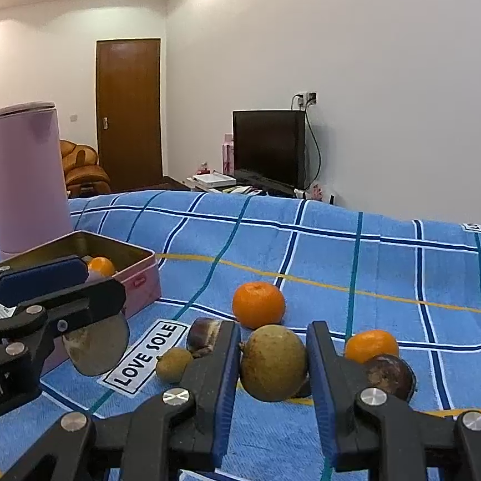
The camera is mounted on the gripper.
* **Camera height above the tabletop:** 177 mm.
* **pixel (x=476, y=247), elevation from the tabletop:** 40 mm.
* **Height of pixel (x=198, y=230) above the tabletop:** 30 mm.
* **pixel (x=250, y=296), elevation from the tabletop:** 26 mm.
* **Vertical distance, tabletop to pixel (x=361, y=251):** 24 mm.
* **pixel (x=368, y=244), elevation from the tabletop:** 31 mm.
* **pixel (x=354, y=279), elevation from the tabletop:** 0 mm.
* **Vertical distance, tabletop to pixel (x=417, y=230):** 47 mm.
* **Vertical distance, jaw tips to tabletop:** 95 mm.
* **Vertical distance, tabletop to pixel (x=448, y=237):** 45 mm.
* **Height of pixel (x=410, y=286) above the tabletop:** 0 mm.
